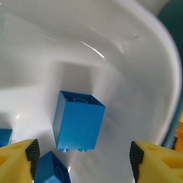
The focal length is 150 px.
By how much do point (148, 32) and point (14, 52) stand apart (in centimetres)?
9.4

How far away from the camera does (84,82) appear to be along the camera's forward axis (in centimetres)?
13.7

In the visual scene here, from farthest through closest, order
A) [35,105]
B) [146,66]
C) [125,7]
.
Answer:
[35,105] → [146,66] → [125,7]

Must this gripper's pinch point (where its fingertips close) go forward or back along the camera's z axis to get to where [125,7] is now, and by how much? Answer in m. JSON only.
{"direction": "back", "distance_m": 0.022}

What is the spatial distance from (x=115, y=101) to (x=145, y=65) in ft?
0.155

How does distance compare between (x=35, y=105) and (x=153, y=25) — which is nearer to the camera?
(x=153, y=25)

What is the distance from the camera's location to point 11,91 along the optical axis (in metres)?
0.119

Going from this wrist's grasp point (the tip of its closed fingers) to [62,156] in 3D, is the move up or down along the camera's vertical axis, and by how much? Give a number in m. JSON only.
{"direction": "down", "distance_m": 0.031}

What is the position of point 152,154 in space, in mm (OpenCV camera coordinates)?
(29, 30, 72)

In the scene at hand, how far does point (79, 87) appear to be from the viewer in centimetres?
13.6

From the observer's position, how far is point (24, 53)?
0.114 meters

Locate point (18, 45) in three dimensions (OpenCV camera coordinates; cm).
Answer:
(-5.6, -3.5, 11.1)

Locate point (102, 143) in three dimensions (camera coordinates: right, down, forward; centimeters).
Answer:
(1.0, 4.8, 13.9)

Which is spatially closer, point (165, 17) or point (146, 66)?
point (146, 66)

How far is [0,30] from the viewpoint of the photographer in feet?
0.341

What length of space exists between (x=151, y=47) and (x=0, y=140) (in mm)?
123

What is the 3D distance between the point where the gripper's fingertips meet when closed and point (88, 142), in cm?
2.7

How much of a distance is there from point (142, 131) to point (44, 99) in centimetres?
8.3

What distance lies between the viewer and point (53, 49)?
0.120m

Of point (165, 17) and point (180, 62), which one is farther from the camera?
point (165, 17)

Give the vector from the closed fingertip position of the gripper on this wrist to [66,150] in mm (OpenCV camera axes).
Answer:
(-16, 13, 26)

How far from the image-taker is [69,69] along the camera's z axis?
129mm

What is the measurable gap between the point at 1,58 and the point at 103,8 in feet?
0.271

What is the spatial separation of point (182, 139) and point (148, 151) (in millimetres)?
128

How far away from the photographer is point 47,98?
13.0 centimetres

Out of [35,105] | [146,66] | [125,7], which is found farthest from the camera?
[35,105]

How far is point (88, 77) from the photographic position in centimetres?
13.6
